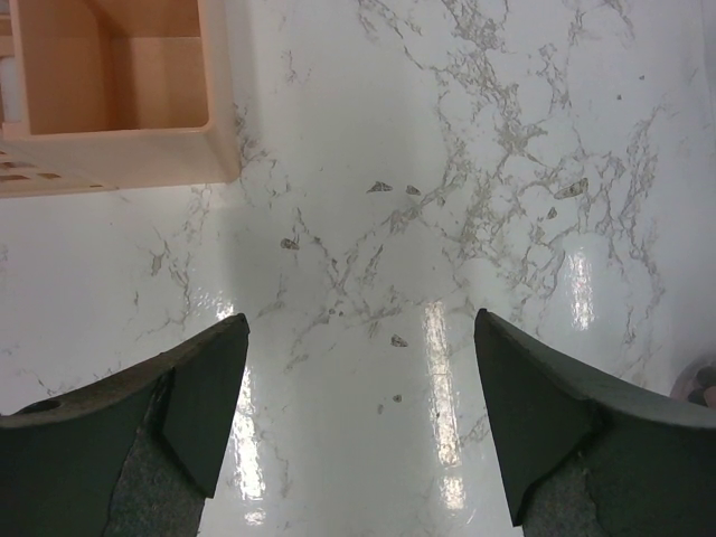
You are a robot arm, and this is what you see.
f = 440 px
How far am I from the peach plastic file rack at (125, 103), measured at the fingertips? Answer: approximately 188 mm
